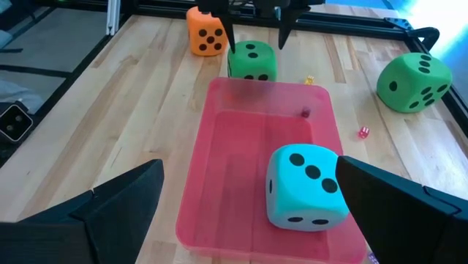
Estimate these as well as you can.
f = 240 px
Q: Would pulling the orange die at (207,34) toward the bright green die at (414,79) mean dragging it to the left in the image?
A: No.
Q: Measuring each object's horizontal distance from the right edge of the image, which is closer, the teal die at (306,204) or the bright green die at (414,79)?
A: The bright green die.
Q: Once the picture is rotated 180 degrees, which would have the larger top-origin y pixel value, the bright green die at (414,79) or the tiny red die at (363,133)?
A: The bright green die.
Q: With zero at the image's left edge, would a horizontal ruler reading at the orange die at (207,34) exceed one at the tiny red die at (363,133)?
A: No.
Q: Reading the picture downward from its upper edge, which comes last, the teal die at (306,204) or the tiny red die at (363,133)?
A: The teal die.
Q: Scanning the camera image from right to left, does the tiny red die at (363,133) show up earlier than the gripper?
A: Yes.
